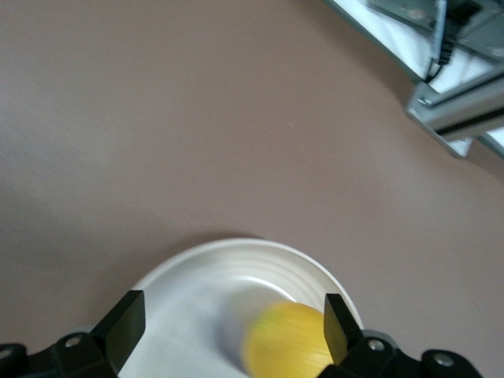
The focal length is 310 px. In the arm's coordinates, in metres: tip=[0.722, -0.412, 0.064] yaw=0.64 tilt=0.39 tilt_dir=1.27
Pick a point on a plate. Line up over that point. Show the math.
Plate: at (197, 279)
Where the gripper would land: (215, 290)
Offset right in the picture ~ -0.013 m
Offset up in the picture ~ 0.008 m
Picture right, in the arm's axes = (cos(yaw), sin(yaw)) = (cos(0.64), sin(0.64)) = (0.802, 0.597)
Picture up, in the arm's axes = (-sin(yaw), cos(yaw)) = (-0.597, 0.802)
Move = offset right * picture right + offset up * picture up = -0.013 * (0.802, 0.597) + 0.008 * (-0.597, 0.802) = (-0.015, -0.001) m
Goal = tip + move = (0.722, -0.412) + (-0.015, -0.001) = (0.707, -0.413) m
Length of the move = sqrt((-0.015)**2 + (-0.001)**2) = 0.015 m
Lined up to begin with (within 0.02 m)? 0.015 < 0.02, so yes
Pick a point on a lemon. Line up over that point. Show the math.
Lemon: at (287, 344)
Where the gripper would land: (215, 290)
Offset right in the picture ~ 0.034 m
Offset up in the picture ~ -0.025 m
Picture right, in the arm's axes = (cos(yaw), sin(yaw)) = (cos(0.64), sin(0.64)) = (0.802, 0.597)
Picture up, in the arm's axes = (-sin(yaw), cos(yaw)) = (-0.597, 0.802)
Move = offset right * picture right + offset up * picture up = 0.034 * (0.802, 0.597) + (-0.025) * (-0.597, 0.802) = (0.042, 0.000) m
Goal = tip + move = (0.722, -0.412) + (0.042, 0.000) = (0.764, -0.412) m
Length of the move = sqrt(0.042**2 + 0.000**2) = 0.042 m
Lined up to begin with (within 0.02 m)? 0.042 >= 0.02, so no
